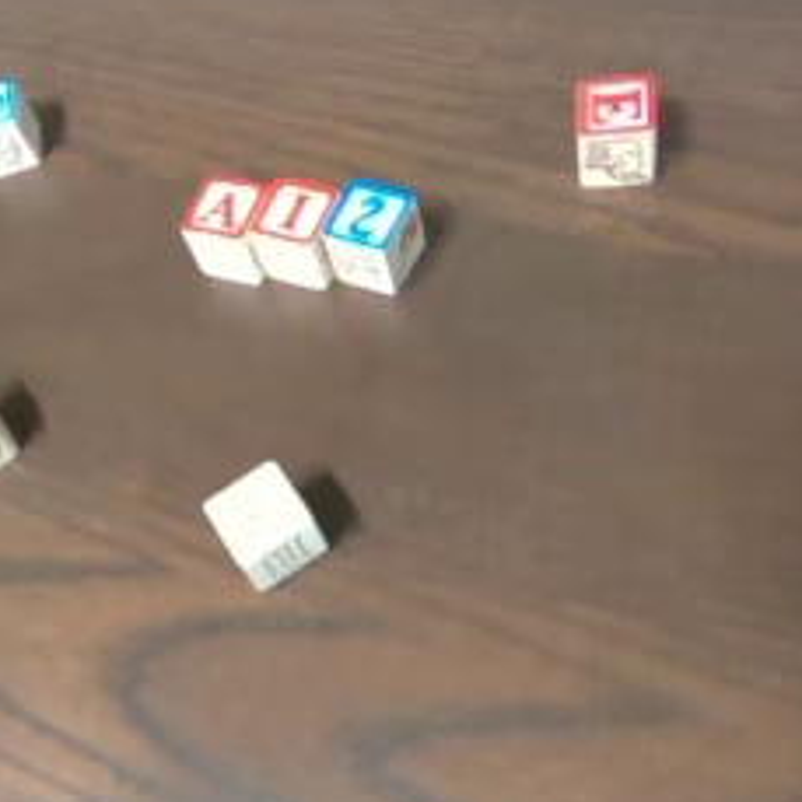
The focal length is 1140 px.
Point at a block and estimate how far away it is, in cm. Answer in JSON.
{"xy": [257, 513], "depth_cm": 40.7}
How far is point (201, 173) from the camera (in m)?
0.523
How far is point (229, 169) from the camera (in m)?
0.519
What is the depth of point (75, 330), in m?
0.501
